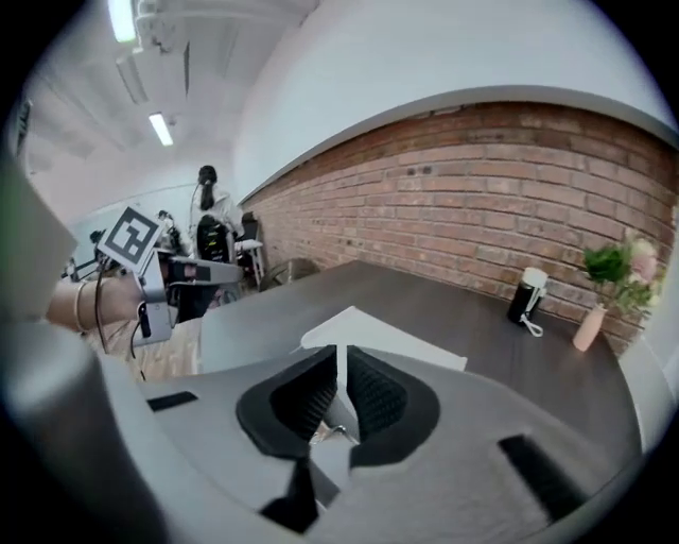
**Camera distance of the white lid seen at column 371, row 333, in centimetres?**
27.7 centimetres

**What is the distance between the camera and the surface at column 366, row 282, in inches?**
25.5 inches

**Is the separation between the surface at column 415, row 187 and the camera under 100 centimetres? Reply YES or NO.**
YES

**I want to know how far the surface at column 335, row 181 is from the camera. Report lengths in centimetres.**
92.6 centimetres

